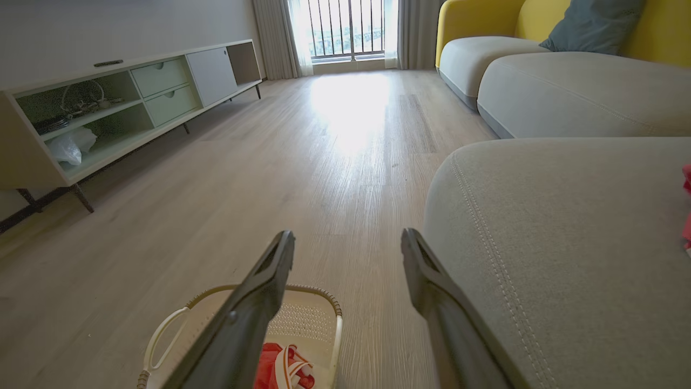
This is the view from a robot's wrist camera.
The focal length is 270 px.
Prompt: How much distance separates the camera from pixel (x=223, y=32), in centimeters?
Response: 249.6

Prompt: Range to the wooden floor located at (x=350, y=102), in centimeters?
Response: 213.4

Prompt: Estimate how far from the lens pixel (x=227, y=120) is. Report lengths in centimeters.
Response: 208.2

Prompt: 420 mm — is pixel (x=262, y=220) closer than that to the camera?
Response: No.

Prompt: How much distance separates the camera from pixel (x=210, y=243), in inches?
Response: 33.9

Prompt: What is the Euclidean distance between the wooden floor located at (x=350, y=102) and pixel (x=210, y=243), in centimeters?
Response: 163.0

